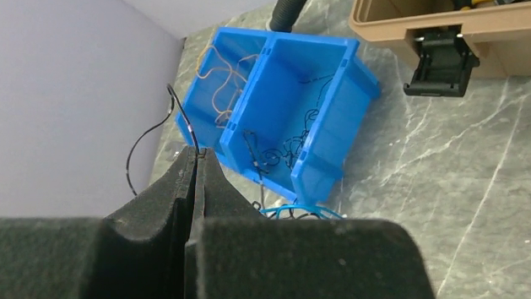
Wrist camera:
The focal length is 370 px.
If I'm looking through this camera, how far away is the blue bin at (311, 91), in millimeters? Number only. 644
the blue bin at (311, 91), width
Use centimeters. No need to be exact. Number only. 18
